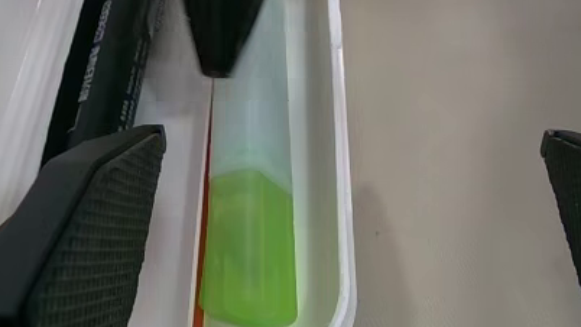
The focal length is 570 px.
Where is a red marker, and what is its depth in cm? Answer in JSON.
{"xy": [110, 48], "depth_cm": 15.4}
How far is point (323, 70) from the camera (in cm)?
16.4
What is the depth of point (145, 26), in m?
0.16
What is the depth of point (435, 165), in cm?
14.8
